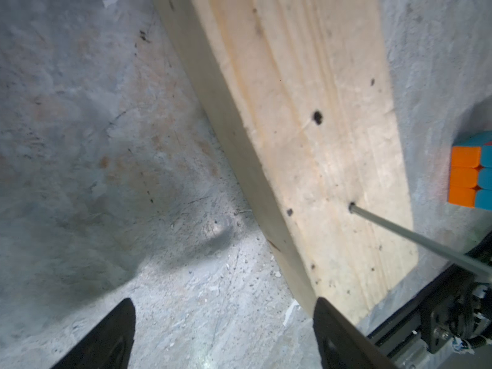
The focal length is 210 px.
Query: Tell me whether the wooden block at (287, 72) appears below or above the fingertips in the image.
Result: above
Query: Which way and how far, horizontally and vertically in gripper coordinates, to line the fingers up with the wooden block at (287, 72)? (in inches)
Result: right: 1 in, up: 4 in
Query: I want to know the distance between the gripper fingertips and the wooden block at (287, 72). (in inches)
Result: 4 in
